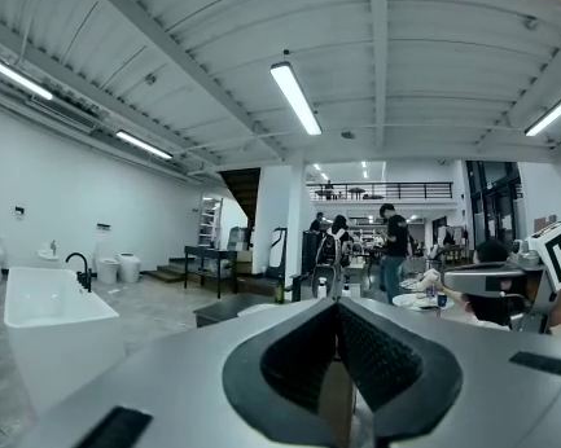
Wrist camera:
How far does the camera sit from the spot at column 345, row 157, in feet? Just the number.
10.5

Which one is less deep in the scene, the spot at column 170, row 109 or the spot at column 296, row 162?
spot at column 170, row 109

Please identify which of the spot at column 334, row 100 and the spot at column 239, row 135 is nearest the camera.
spot at column 334, row 100

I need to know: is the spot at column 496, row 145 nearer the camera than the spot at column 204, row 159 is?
Yes.

